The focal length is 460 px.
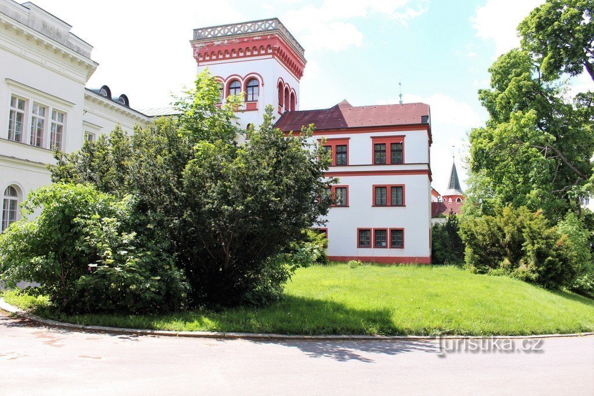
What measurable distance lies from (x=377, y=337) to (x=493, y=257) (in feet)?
65.1

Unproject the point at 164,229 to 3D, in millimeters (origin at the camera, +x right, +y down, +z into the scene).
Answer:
(-3285, 791, 11398)

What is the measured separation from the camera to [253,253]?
1209cm

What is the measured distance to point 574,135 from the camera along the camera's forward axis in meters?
27.8

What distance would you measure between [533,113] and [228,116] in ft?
68.8

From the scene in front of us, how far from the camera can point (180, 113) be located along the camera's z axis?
14562mm

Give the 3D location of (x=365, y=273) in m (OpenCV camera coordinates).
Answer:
(3.65, 4.04, 24.64)

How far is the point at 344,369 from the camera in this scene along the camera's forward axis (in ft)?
24.5

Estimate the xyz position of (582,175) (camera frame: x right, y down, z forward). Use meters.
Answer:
(17.09, -1.35, 27.52)

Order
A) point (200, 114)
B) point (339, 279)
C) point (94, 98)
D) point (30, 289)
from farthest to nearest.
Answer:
point (94, 98), point (339, 279), point (200, 114), point (30, 289)

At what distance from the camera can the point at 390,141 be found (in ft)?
111

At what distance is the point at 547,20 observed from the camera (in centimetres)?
2661

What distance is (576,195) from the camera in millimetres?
25641

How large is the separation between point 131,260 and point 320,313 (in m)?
4.70

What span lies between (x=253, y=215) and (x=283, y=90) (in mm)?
30124

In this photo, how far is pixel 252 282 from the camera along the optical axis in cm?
1284

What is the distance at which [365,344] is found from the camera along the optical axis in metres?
9.72

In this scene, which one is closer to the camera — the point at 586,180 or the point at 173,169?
the point at 173,169

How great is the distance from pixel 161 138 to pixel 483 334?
31.6ft

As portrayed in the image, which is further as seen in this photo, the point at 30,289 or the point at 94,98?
the point at 94,98

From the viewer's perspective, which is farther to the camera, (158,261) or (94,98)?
(94,98)

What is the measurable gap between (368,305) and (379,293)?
2.84 meters

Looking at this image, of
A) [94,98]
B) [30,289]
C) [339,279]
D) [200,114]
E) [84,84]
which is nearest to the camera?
[30,289]
